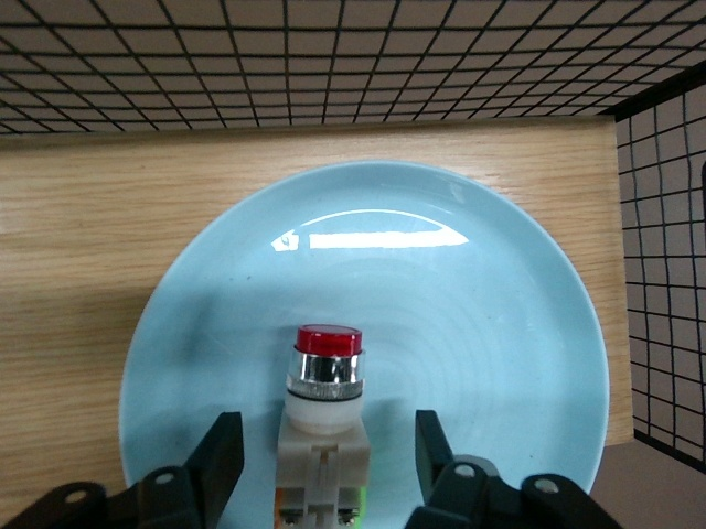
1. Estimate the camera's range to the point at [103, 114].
0.149 m.
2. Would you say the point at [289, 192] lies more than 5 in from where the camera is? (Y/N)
Y.
